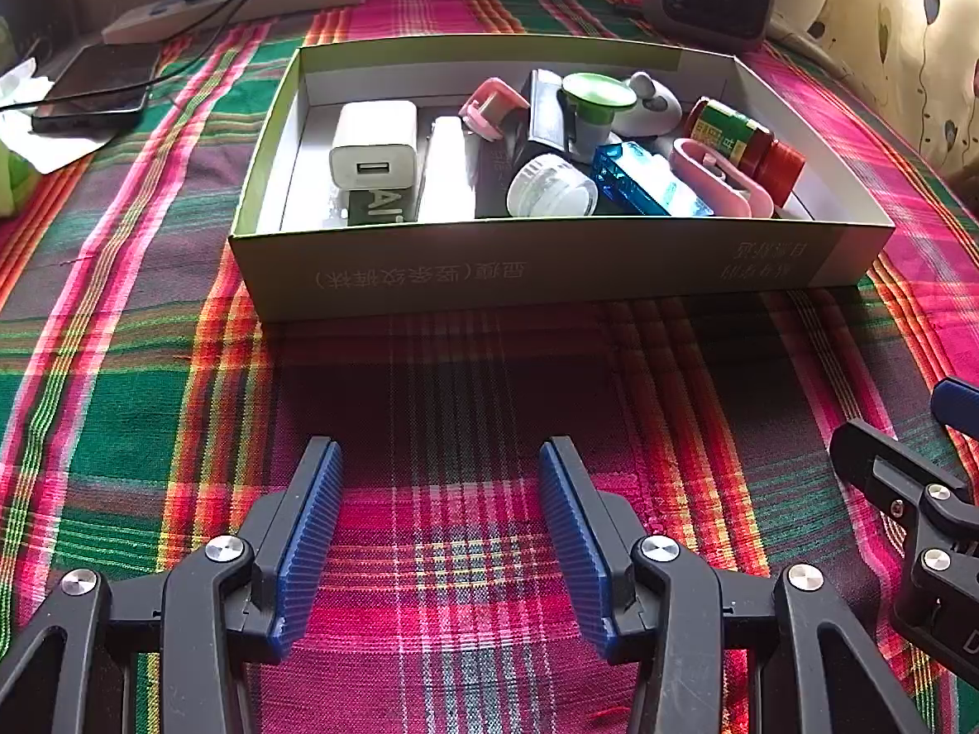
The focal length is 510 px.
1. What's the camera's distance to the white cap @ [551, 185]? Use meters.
Around 0.156 m.
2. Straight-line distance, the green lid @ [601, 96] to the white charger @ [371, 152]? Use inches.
Just about 3.8 in.
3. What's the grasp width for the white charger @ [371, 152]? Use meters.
0.031 m, roughly.
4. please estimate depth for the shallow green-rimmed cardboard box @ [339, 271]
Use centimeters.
The shallow green-rimmed cardboard box @ [339, 271] sits about 13.8 cm away.
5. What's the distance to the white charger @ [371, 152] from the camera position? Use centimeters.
Roughly 18.1 cm from the viewpoint.
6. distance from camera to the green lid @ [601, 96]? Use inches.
It's 7.4 in away.
